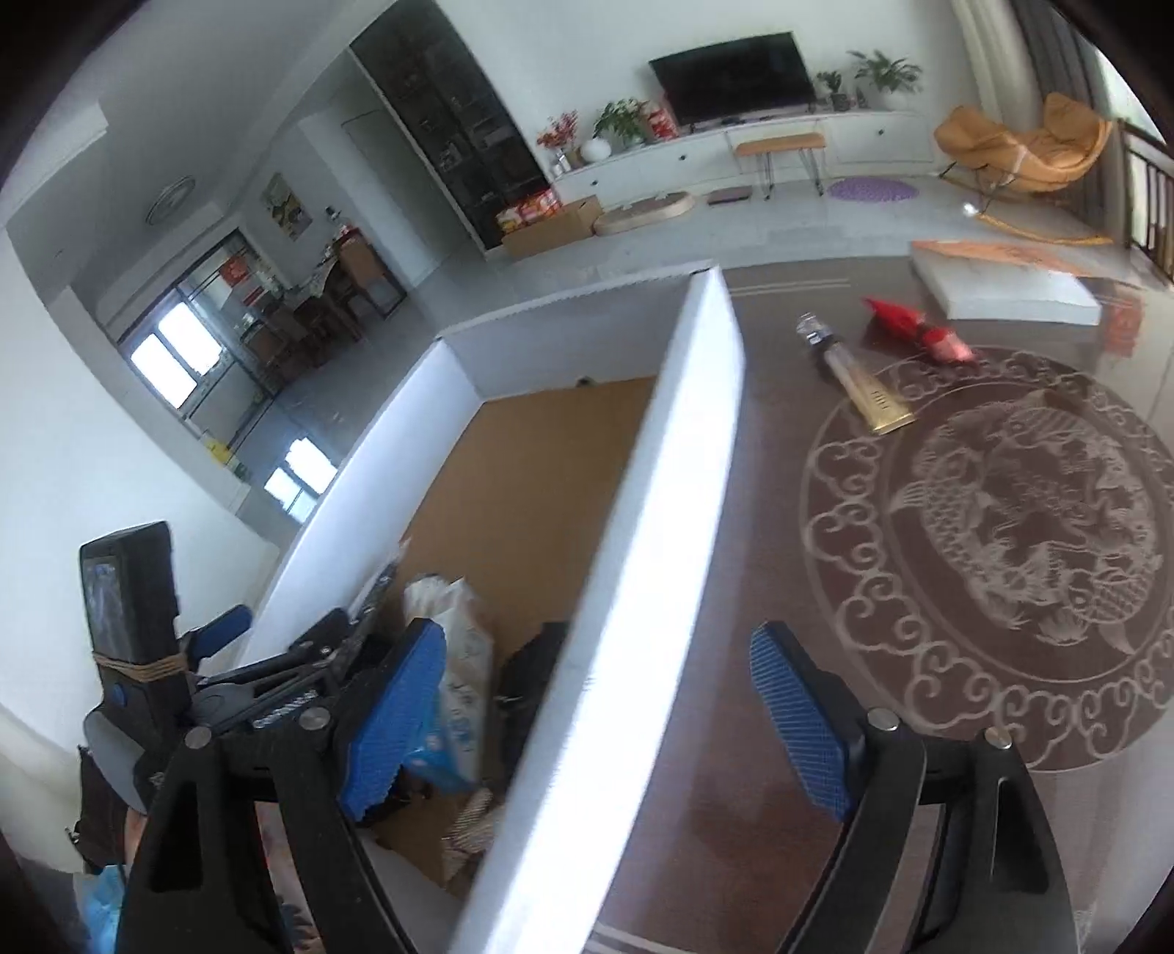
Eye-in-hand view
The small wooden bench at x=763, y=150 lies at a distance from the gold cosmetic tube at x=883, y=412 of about 233 cm.
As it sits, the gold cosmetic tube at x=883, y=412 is 2 cm tall.
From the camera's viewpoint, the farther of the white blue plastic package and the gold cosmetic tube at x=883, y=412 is the gold cosmetic tube.
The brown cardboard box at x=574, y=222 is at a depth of 239 cm.
